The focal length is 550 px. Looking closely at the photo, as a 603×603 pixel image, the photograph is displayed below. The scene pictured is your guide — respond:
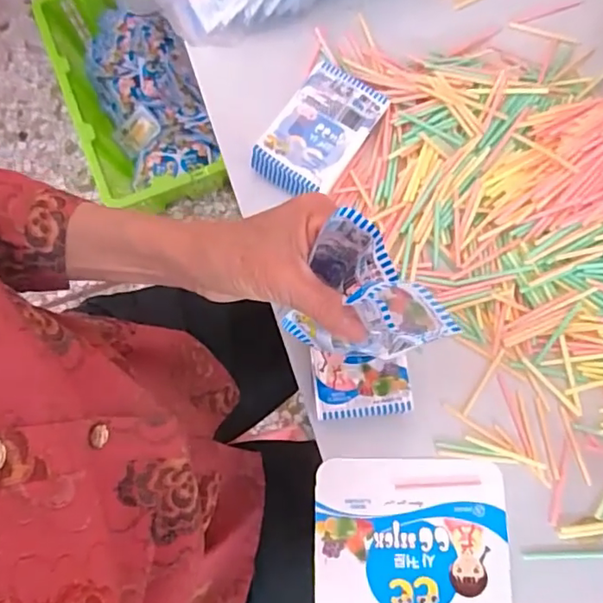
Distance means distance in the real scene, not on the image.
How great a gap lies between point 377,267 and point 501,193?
0.191 m

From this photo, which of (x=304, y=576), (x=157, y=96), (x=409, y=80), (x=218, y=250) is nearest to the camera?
(x=218, y=250)

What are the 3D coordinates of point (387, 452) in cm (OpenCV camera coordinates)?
(6.5, 11.3, 41.3)

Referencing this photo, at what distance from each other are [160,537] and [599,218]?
38.0 cm

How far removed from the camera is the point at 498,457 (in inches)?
16.03

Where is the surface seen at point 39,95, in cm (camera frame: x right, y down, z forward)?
(-55.5, -43.6, 116.1)

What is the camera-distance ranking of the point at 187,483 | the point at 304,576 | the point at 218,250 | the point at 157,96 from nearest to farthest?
1. the point at 218,250
2. the point at 187,483
3. the point at 304,576
4. the point at 157,96

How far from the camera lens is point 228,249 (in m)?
0.309

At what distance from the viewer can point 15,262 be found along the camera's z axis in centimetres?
35.0

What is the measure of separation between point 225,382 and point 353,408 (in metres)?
0.203

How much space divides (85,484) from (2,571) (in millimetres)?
70

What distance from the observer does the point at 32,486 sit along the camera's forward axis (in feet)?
0.868

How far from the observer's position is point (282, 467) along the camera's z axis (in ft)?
2.009

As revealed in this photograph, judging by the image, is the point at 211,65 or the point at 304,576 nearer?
the point at 211,65

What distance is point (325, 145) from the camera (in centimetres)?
45.0

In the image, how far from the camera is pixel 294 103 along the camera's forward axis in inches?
17.93

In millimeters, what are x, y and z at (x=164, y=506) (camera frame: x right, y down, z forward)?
(-88, 132, 353)

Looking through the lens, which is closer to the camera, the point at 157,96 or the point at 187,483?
the point at 187,483

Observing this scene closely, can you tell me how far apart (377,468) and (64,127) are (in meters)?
1.086

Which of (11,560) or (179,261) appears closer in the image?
(11,560)

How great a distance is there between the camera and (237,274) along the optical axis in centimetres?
30.9

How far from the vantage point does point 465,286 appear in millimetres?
427

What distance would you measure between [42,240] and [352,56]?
30.3 cm
